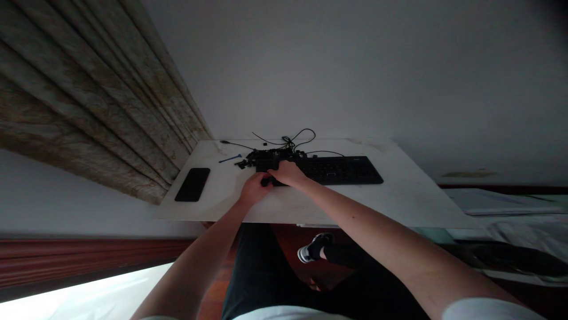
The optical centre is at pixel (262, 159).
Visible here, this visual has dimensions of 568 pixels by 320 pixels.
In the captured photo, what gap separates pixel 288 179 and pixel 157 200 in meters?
0.442

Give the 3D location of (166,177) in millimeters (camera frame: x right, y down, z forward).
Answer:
(-320, 79, 461)

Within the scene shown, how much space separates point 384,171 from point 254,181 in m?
0.456

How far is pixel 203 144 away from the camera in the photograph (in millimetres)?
633

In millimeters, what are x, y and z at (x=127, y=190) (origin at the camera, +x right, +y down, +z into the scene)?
(-342, 106, 351)

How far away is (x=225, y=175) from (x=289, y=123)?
0.399 m

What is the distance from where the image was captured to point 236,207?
37.4cm

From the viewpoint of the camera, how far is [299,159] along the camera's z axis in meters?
0.542

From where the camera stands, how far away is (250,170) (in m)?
0.519

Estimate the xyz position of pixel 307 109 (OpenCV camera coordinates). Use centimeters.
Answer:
(19.5, -29.2, 60.4)

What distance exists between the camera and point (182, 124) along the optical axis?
48.6 centimetres

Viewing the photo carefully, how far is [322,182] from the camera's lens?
0.462 metres

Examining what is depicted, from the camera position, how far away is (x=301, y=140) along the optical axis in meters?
0.597

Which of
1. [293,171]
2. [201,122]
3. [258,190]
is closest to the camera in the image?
[293,171]

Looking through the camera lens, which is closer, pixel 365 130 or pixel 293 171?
pixel 293 171

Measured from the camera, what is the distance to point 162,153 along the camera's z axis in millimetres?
421

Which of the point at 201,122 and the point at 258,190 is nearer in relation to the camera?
the point at 258,190

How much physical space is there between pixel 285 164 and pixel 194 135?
458 mm

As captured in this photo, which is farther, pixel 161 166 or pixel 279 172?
pixel 161 166

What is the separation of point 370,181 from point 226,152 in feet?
1.761

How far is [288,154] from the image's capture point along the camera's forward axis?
0.564m

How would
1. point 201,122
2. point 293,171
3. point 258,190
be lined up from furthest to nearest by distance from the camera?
point 201,122 → point 258,190 → point 293,171

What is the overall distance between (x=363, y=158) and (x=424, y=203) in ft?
0.737
